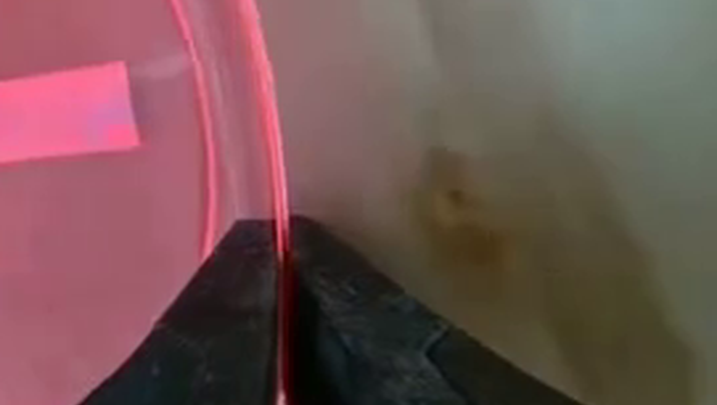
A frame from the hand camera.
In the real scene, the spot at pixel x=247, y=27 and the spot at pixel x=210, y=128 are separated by 1.4 cm, point to point.
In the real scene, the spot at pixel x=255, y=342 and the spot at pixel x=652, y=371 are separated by 4.5 cm, point to point.
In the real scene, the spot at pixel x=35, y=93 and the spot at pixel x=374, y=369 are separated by 7.2 cm, point to point.
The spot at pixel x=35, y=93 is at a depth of 11.7 cm.
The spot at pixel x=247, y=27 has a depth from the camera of 10.4 cm.
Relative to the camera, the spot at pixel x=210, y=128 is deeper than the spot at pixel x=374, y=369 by 3.8 cm.
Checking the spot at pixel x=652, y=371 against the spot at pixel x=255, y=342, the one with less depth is the spot at pixel x=255, y=342.
